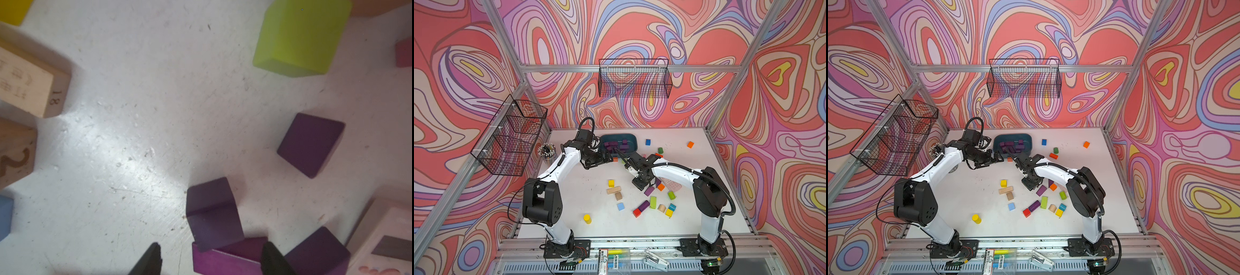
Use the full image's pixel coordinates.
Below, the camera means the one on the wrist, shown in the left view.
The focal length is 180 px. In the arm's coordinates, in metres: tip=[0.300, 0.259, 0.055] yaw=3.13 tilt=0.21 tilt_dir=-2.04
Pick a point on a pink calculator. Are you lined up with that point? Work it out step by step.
Pink calculator: at (406, 249)
Where the gripper would land: (208, 232)
Offset right in the image ≈ 0.165 m
Offset up in the image ≈ -0.037 m
Image right, in the arm's axes = (cos(yaw), sin(yaw)) = (cos(3.13), sin(3.13)) = (-1.000, 0.012)
Image up, in the arm's axes = (-sin(yaw), cos(yaw)) = (-0.012, -1.000)
Move = offset right · image right + offset up · image up = 0.165 · (-1.000, 0.012) + (-0.037) · (-0.012, -1.000) = (-0.165, 0.039) m
Target = tip + move = (0.300, 0.259) + (-0.165, 0.039) = (0.135, 0.298) m
Distance to move = √((-0.165)² + 0.039²) = 0.170 m
Lined up (within 0.02 m)? 0.170 ≥ 0.02, so no
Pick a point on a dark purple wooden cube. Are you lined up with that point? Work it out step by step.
Dark purple wooden cube: at (211, 213)
Where the gripper would land: (208, 232)
Offset right in the image ≈ 0.002 m
Offset up in the image ≈ 0.013 m
Image right, in the arm's axes = (cos(yaw), sin(yaw)) = (cos(3.13), sin(3.13)) = (-1.000, 0.012)
Image up, in the arm's axes = (-sin(yaw), cos(yaw)) = (-0.012, -1.000)
Move = offset right · image right + offset up · image up = 0.002 · (-1.000, 0.012) + 0.013 · (-0.012, -1.000) = (-0.002, -0.013) m
Target = tip + move = (0.300, 0.259) + (-0.002, -0.013) = (0.298, 0.246) m
Distance to move = √((-0.002)² + (-0.013)²) = 0.013 m
Lined up (within 0.02 m)? 0.013 < 0.02, so yes
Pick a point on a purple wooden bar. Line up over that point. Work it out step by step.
Purple wooden bar: at (226, 265)
Where the gripper would land: (208, 232)
Offset right in the image ≈ 0.016 m
Offset up in the image ≈ -0.044 m
Image right, in the arm's axes = (cos(yaw), sin(yaw)) = (cos(3.13), sin(3.13)) = (-1.000, 0.012)
Image up, in the arm's axes = (-sin(yaw), cos(yaw)) = (-0.012, -1.000)
Move = offset right · image right + offset up · image up = 0.016 · (-1.000, 0.012) + (-0.044) · (-0.012, -1.000) = (-0.015, 0.044) m
Target = tip + move = (0.300, 0.259) + (-0.015, 0.044) = (0.285, 0.303) m
Distance to move = √((-0.015)² + 0.044²) = 0.046 m
Lined up already (within 0.02 m)? 0.046 ≥ 0.02, so no
